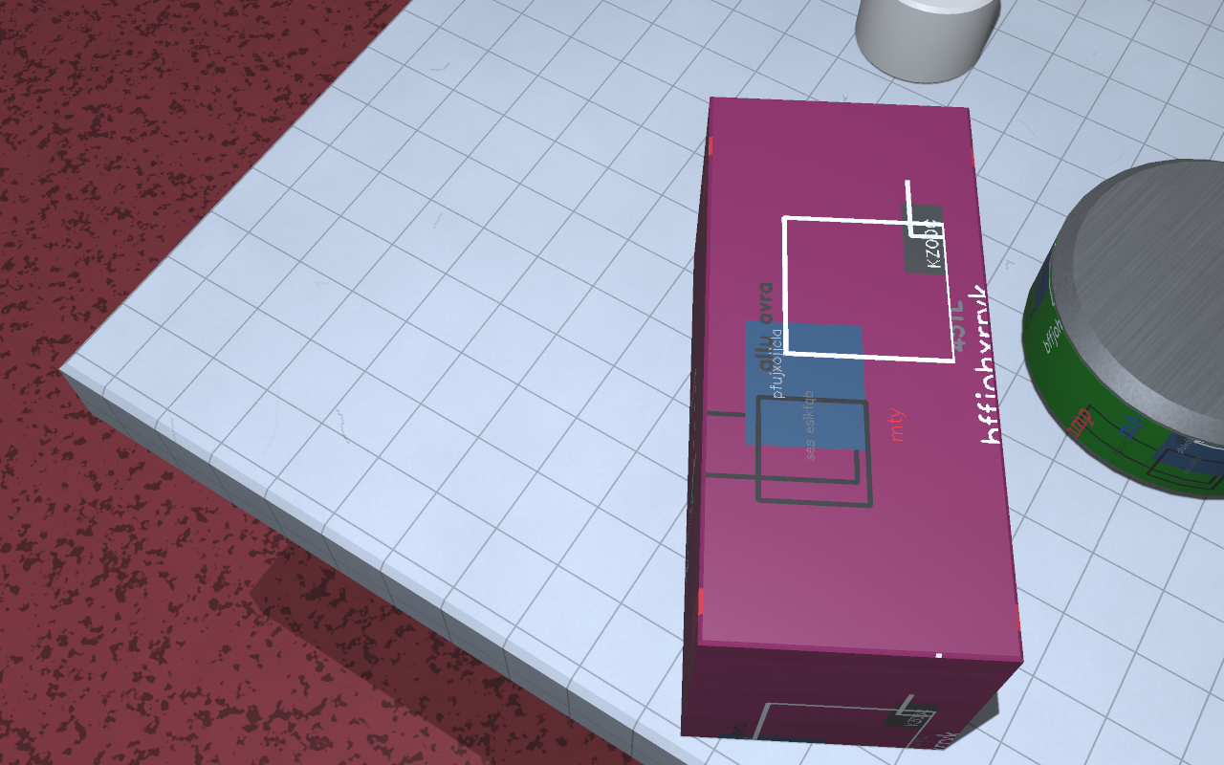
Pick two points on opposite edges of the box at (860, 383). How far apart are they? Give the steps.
Actual span ≈ 14.6 cm
Endpoints: (850, 744), (868, 103)
Span in the image = sqrt((868 - 850)^2 + (744 - 103)^2) = 641 px
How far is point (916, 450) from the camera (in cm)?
26.6
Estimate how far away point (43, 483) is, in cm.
133.9
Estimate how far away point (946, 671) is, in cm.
25.4
